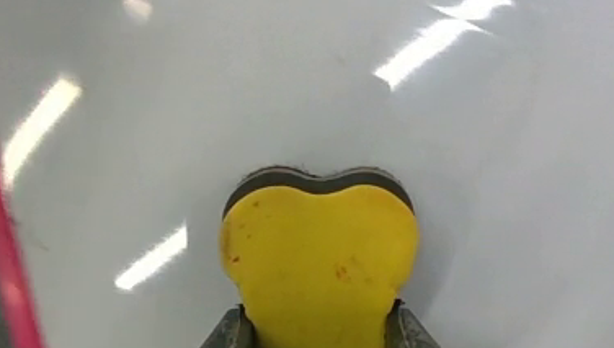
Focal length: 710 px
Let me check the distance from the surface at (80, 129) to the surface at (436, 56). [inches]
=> I get 2.9 in.
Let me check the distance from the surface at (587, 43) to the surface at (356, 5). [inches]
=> I get 1.8 in.
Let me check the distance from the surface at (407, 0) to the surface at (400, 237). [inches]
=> I get 1.8 in.
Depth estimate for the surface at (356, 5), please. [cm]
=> Depth: 14.2 cm.
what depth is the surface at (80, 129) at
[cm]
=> It's 14.6 cm away.
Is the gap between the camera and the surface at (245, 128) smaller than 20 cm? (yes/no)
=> Yes.
